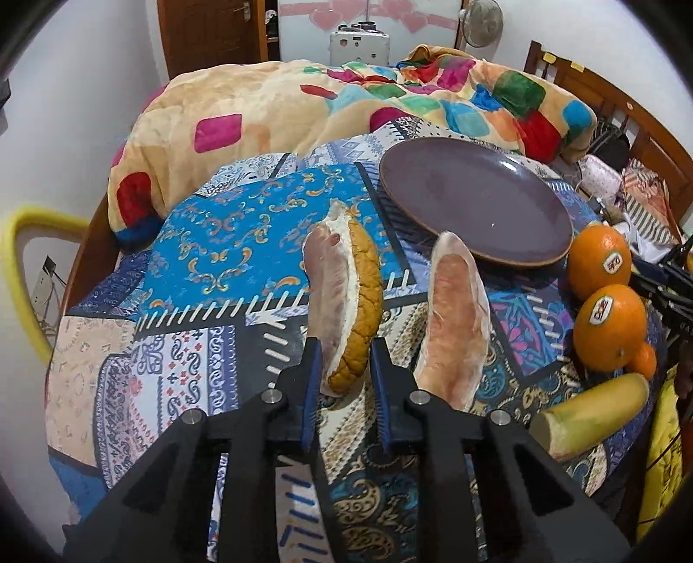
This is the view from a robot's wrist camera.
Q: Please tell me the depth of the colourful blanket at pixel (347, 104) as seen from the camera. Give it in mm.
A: About 380 mm from the camera.
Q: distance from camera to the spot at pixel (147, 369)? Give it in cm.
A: It's about 12.8 cm away.
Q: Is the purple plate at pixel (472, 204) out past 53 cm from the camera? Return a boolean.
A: false
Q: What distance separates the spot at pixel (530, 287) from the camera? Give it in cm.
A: It's about 16.7 cm away.
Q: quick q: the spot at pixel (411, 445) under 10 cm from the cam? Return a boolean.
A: true
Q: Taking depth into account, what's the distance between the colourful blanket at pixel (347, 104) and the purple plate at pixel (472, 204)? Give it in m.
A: About 0.304 m.
